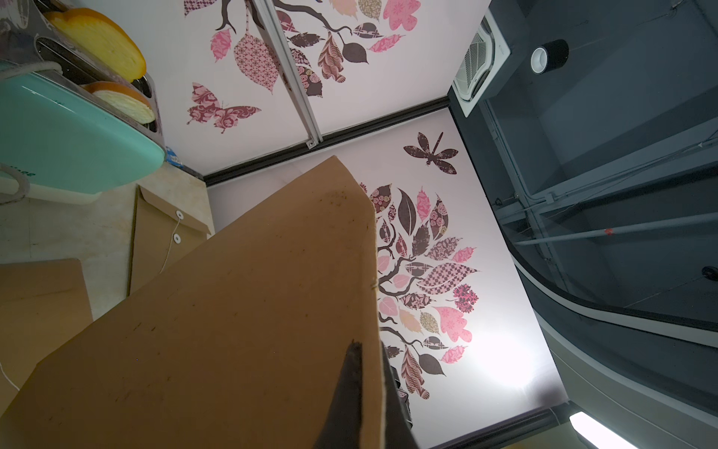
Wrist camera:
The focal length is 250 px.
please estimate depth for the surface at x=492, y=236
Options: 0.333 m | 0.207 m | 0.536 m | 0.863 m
0.863 m
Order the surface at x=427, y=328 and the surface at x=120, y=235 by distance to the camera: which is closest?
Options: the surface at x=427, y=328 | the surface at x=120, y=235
the surface at x=120, y=235
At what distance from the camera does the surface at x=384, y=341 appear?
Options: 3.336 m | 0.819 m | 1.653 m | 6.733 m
0.819 m
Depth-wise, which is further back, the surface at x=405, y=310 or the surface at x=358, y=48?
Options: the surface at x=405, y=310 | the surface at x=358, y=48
the surface at x=405, y=310
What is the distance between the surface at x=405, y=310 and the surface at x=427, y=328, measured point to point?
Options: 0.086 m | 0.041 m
0.086 m
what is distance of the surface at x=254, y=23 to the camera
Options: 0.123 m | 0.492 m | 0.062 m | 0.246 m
0.492 m
